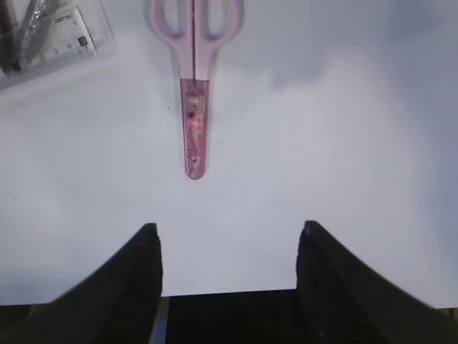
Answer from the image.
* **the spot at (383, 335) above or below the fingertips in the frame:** below
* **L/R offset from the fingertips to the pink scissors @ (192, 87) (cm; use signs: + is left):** 1.9
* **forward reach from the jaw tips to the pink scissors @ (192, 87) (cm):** 12.0
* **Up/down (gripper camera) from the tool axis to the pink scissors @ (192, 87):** up
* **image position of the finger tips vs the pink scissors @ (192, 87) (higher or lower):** lower
